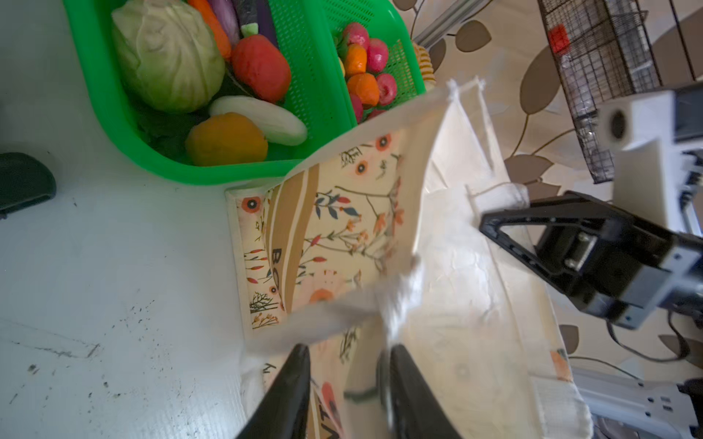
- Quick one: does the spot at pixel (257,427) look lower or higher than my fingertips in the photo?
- In the photo, the spot at pixel (257,427) appears lower than the fingertips.
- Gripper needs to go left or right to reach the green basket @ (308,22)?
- Looks like left.
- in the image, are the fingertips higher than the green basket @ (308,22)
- No.
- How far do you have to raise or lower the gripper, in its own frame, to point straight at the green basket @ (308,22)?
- You'd move 16.8 cm up.
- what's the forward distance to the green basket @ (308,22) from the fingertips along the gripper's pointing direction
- Looks like 37.5 cm.
